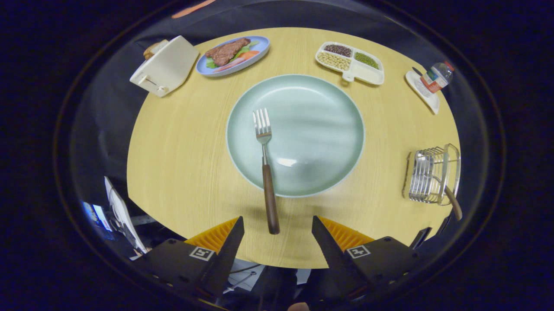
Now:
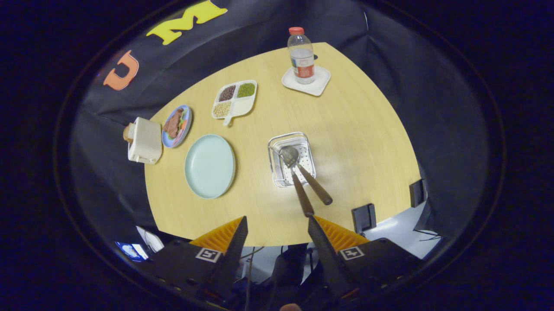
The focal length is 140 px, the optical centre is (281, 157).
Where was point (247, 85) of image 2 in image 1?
[367, 57]
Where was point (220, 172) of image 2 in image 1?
[317, 147]
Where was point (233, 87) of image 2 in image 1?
[347, 49]
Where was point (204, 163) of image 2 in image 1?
[282, 118]
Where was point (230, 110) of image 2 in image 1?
[349, 67]
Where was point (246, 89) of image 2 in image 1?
[368, 60]
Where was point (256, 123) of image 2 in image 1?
[383, 102]
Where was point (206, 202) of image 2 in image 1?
[249, 193]
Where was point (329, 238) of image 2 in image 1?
on the gripper
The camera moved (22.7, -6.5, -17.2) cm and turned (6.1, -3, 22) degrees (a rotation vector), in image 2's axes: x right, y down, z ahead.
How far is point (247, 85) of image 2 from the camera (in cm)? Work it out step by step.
Same point in image 1: (367, 57)
Lens distortion: too large to triangulate
Depth: about 40.5 cm
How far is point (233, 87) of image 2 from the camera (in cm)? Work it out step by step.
Same point in image 1: (347, 49)
Lens distortion: too large to triangulate
Depth: about 41.9 cm
